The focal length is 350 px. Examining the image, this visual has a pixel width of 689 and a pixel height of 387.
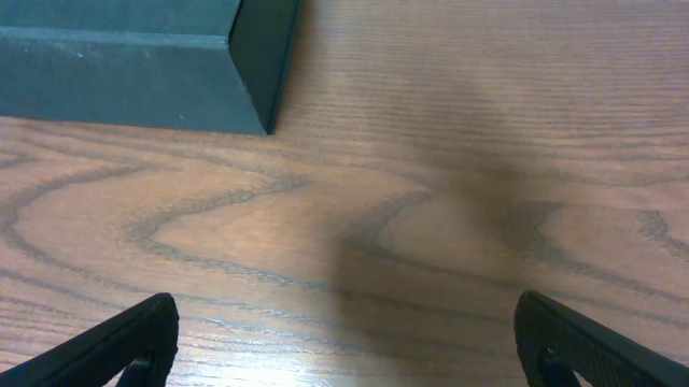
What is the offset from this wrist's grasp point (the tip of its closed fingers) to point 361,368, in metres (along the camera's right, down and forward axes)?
(0.011, 0.060, 0.091)

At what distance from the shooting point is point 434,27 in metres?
0.27

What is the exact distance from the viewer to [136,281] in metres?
0.21

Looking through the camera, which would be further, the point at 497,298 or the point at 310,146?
the point at 310,146

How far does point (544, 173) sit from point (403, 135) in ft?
0.31

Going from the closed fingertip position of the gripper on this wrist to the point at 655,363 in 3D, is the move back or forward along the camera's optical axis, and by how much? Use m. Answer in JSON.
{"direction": "back", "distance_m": 0.034}

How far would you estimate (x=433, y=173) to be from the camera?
0.23 m

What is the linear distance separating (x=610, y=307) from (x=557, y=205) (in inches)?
2.45

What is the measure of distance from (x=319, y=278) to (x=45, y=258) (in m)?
0.17

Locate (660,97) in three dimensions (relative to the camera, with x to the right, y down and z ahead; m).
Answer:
(0.221, -0.066, 0.240)

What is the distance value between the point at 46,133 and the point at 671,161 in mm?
428

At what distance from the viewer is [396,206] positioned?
0.718ft

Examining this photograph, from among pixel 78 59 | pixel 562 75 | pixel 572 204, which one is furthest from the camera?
pixel 562 75

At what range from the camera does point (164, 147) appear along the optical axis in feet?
0.80

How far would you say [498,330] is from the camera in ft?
0.62

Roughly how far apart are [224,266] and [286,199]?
55 mm

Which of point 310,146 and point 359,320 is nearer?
point 359,320

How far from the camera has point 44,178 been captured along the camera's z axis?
0.24m

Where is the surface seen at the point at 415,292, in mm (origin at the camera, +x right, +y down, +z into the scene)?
(42, 58, 199)

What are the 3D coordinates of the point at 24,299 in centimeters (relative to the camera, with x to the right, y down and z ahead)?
(-19.0, 6.5, 20.7)

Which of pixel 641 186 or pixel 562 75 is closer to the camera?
pixel 641 186

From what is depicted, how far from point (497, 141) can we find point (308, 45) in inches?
6.24

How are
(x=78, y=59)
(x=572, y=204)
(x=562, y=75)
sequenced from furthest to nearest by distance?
(x=562, y=75)
(x=572, y=204)
(x=78, y=59)

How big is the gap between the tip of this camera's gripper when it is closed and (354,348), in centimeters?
10.8

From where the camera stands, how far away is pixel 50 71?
7.70 inches

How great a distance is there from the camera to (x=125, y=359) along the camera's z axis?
3.03 inches

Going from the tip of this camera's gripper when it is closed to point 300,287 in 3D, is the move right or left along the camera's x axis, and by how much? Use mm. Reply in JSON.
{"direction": "left", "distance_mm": 23}
